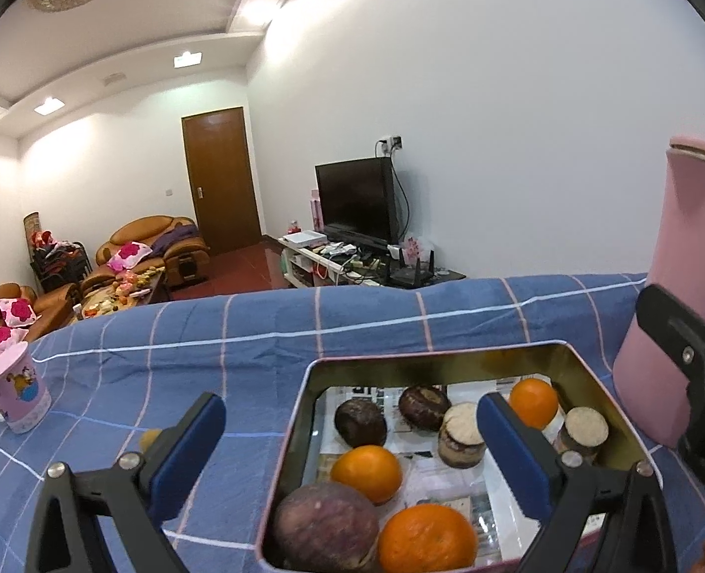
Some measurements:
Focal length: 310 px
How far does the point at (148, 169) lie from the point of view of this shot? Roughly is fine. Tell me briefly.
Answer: 3.2m from the camera.
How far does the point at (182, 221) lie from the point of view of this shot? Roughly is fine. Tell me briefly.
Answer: 3.3m from the camera.
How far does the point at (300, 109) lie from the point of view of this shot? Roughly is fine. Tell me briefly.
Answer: 2.3m from the camera.
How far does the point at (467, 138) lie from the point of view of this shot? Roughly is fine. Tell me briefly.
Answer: 1.1m from the camera.
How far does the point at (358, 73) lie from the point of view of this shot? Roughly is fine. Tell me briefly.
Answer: 1.5m from the camera.
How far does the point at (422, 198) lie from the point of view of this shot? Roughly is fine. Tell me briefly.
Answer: 1.4m from the camera.
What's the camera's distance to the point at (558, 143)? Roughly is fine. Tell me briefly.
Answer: Estimated at 0.8m.
